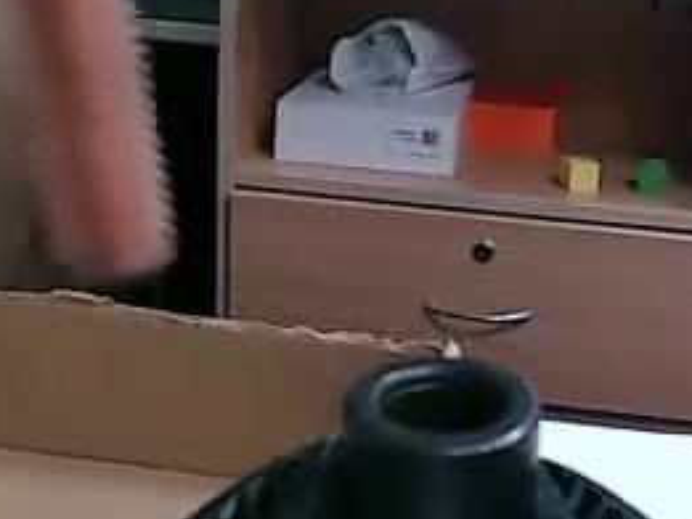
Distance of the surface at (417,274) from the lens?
approximately 1.18 m
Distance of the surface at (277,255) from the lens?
approximately 1.21 m
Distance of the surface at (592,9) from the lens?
approximately 1.35 m
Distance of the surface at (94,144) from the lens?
approximately 0.10 m
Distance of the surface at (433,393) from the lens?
approximately 0.12 m
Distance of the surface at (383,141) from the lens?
approximately 1.23 m
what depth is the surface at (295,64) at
approximately 1.38 m
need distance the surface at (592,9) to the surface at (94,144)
approximately 1.31 m
